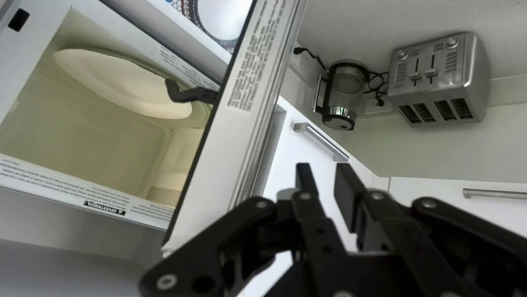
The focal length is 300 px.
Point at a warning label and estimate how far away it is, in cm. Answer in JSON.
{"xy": [110, 209], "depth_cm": 40.1}
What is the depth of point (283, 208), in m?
0.128
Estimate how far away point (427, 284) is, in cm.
7.3
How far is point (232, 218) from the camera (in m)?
0.111
